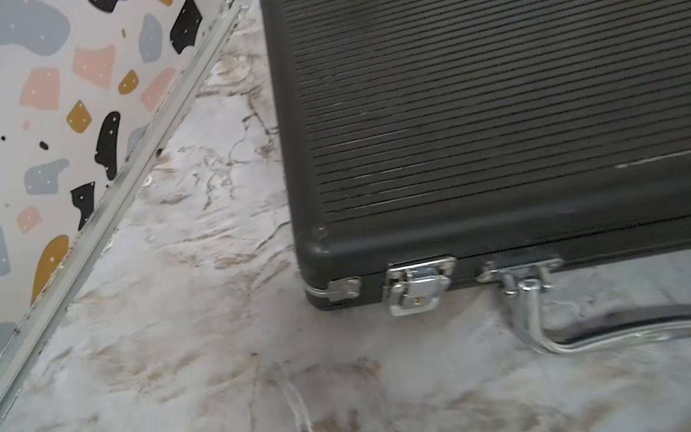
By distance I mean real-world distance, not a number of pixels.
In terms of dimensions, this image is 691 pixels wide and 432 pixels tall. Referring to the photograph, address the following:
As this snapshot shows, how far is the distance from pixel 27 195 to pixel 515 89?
31.7 cm

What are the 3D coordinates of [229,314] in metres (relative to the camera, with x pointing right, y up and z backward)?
(-0.068, -0.054, -0.210)

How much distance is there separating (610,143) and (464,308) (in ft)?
0.291

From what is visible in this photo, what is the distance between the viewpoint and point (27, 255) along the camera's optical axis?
252 mm

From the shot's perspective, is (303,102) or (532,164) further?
(303,102)

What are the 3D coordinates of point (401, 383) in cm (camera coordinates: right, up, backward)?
(2.6, -7.8, -19.2)

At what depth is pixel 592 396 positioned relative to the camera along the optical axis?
0.190 meters

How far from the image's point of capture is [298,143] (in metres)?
0.188

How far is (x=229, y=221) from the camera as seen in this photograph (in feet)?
0.798

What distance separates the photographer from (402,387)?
191 millimetres

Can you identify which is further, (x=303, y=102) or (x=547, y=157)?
(x=303, y=102)

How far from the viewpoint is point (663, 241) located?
0.651 feet

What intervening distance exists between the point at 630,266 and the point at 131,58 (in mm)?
381

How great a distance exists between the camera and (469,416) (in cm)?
18.4

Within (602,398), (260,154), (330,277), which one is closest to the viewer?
(330,277)

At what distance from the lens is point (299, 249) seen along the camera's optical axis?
0.163 m

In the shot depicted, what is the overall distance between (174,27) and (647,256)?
0.399 meters

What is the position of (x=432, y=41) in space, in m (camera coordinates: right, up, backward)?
(0.041, 0.082, -0.221)

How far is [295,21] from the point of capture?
0.784ft

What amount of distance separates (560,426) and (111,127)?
366 millimetres

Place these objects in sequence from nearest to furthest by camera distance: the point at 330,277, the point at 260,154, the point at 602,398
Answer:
the point at 330,277 → the point at 602,398 → the point at 260,154

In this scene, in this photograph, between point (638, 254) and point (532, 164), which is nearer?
point (532, 164)

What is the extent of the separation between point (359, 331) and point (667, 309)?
5.64 inches
